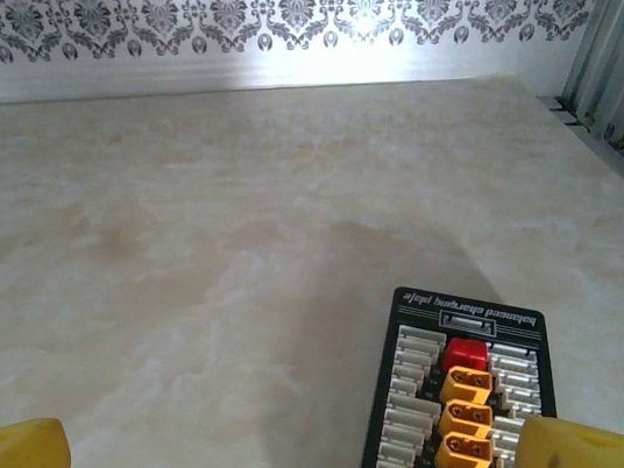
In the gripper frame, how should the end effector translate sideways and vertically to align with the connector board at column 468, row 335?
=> 7.6 centimeters to the right; 3.9 centimeters down
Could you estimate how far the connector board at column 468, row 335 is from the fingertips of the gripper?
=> roughly 12.8 centimeters
